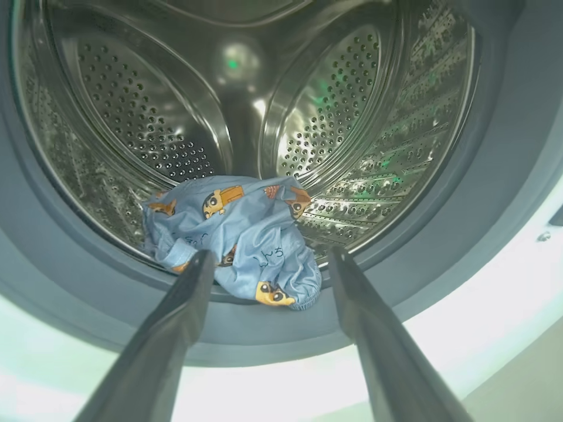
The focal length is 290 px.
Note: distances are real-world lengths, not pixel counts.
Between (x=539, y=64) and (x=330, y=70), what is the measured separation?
0.972 feet

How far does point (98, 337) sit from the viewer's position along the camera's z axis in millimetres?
165

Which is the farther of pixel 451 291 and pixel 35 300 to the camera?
pixel 451 291

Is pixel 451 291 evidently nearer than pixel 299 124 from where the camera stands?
Yes

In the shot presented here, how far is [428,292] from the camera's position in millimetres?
212

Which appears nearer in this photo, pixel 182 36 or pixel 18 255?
pixel 18 255

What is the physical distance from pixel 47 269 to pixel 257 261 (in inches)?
5.65

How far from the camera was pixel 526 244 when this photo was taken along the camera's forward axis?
0.663 ft

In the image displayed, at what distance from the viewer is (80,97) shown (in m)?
0.326

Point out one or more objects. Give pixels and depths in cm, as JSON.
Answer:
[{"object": "steel drum", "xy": [338, 116], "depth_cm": 43.6}]

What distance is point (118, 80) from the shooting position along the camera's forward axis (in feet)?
1.126

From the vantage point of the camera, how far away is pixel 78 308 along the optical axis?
15.2 centimetres

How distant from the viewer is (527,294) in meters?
0.228

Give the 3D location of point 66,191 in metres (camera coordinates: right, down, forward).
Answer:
(-0.137, -0.012, 0.178)

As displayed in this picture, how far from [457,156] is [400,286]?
0.345 ft

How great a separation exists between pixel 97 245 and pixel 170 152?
0.244 m

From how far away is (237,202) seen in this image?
26.7 cm

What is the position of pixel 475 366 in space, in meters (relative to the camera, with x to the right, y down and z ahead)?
(0.192, 0.154, 0.282)
